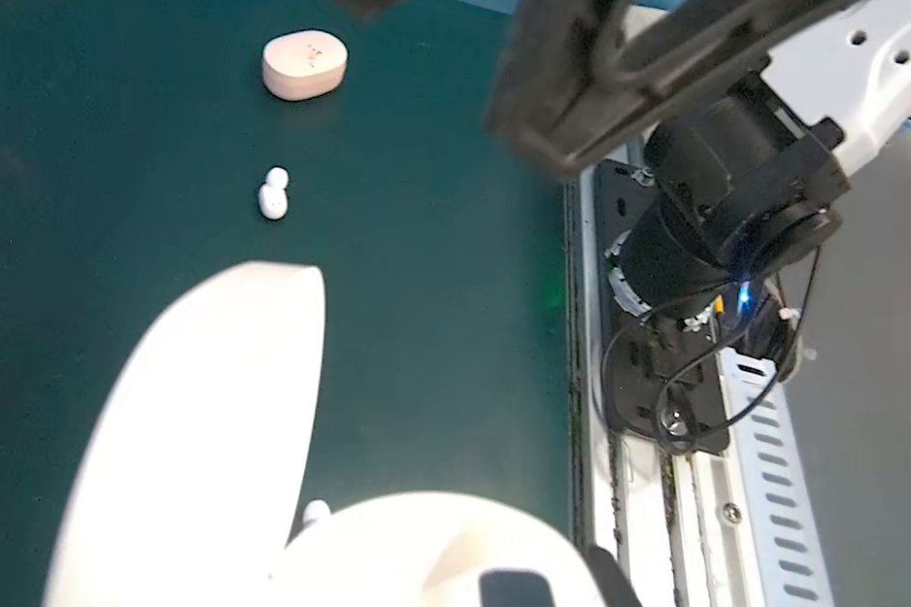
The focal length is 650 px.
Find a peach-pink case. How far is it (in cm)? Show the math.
Pixel: (303, 64)
Edges: (262, 66), (346, 66)
Apparent size = 346 − 262 = 84 px
Actual size ≈ 5.5 cm
Distance = focal length × actual size ÷ apparent size = 650 × 5.5 ÷ 84 = 42.6 cm
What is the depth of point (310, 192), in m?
0.411
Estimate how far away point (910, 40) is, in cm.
27.8
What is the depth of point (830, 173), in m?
0.285
